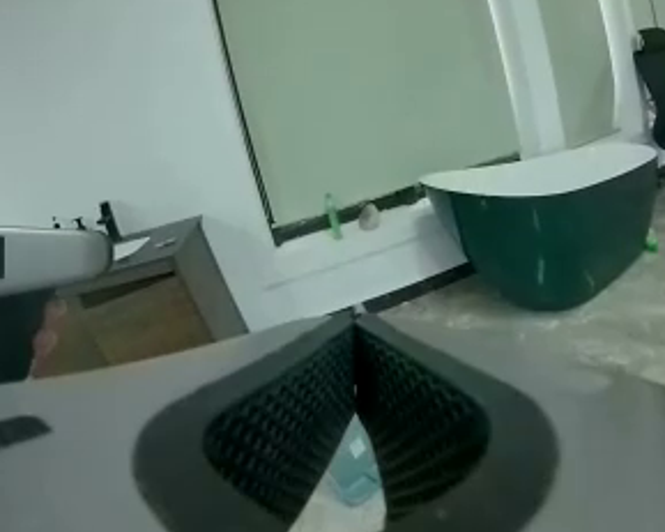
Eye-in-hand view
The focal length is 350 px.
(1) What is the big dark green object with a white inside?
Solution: It is a freestanding bathtub.
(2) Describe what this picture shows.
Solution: A tilted view over a gripper's dark textured fingers shows a bathroom with white walls, a green and white bathtub, a large window with a pale covering, and a grey cabinet on the left.
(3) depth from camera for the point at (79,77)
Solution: 1.26 m.
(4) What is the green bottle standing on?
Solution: The white ledge below the window
